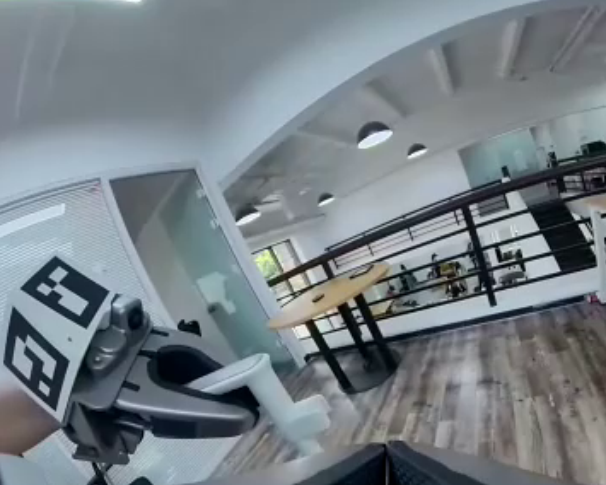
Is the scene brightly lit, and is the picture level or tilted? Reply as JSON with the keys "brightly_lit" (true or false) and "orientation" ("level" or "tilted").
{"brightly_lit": true, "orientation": "tilted"}

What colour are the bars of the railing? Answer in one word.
Black

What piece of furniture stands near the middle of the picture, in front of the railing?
It is a tall table.

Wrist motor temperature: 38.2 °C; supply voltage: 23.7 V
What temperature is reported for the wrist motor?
The wrist motor temperature is 38.2 °C.

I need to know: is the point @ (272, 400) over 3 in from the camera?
yes

